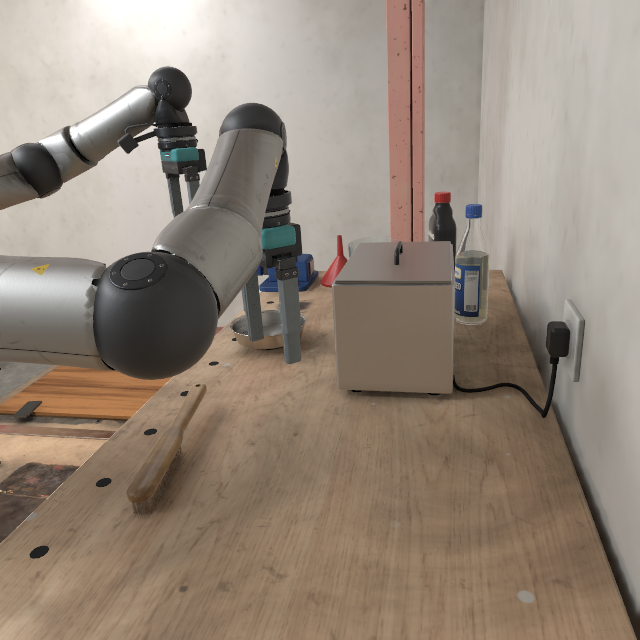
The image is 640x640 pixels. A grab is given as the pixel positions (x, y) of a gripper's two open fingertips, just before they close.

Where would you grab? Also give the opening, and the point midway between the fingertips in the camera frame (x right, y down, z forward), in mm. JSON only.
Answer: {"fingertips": [[147, 454], [200, 451]], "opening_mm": 70, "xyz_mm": [-191, 174, 732]}

